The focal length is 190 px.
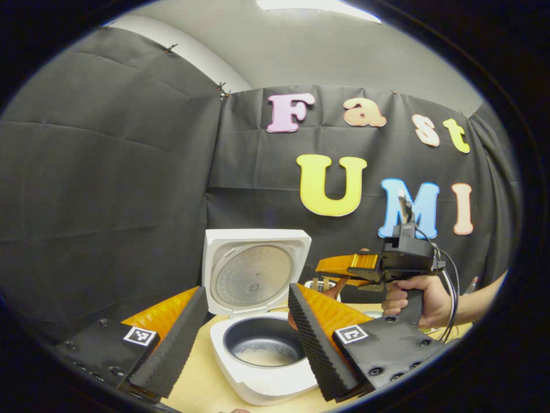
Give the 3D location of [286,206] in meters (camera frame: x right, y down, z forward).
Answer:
(0.060, -0.002, 0.916)

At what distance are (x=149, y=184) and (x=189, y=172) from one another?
0.838 ft

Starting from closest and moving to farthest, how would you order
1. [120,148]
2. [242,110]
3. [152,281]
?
1. [120,148]
2. [152,281]
3. [242,110]

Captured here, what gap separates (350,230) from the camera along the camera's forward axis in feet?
2.745

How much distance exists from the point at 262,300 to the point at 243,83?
301.5 cm

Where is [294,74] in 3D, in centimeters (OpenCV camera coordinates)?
(38.6, -214.3, 199.3)

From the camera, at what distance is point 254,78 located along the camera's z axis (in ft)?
7.149

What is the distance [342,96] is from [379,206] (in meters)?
0.777

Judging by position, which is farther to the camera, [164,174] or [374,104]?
[374,104]

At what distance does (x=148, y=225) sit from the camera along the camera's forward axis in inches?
25.06

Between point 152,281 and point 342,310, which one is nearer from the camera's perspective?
point 342,310

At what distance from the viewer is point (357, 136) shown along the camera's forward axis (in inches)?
33.56

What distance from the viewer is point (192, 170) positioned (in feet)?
2.883

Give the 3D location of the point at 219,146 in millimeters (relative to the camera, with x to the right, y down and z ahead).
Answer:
(-333, -424, 1034)

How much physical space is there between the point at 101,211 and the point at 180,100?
0.750 m

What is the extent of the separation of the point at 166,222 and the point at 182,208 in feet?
0.410

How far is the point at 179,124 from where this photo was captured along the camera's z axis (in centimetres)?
75.5

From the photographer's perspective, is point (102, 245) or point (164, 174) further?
point (164, 174)

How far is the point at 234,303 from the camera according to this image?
401mm

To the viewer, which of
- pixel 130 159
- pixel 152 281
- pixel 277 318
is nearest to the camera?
pixel 277 318

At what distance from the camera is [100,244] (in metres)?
0.419

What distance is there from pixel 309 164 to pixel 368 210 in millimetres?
390

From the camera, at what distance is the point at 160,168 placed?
2.255ft
